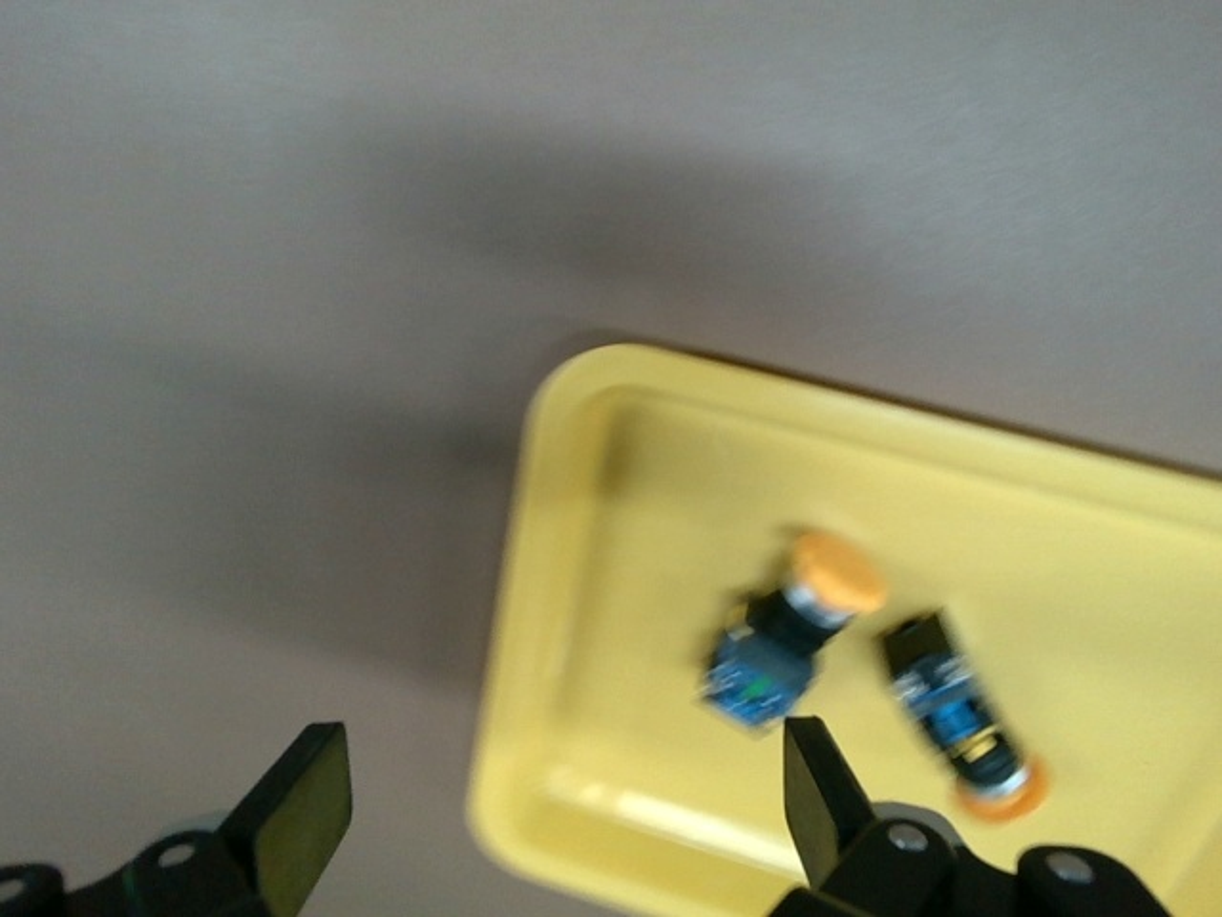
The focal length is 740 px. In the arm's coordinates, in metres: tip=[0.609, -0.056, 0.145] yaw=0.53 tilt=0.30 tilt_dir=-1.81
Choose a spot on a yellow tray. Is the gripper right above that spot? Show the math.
Yellow tray: at (575, 575)
Spot straight below the gripper: (662, 492)
Gap right in the image ≈ -0.037 m
Gap up in the image ≈ -0.042 m
Image right, in the arm's axes = (cos(yaw), sin(yaw)) = (cos(0.53), sin(0.53)) = (0.863, 0.506)
Image up, in the arm's axes = (-sin(yaw), cos(yaw)) = (-0.506, 0.863)
Move = gap right × image right + gap up × image up = -0.037 × (0.863, 0.506) + (-0.042) × (-0.506, 0.863) = (-0.011, -0.055) m
New position = tip + move = (0.609, -0.056) + (-0.011, -0.055) = (0.598, -0.111) m
Distance to move = √((-0.011)² + (-0.055)²) = 0.056 m
Lined up (within 0.02 m)? 0.056 ≥ 0.02, so no
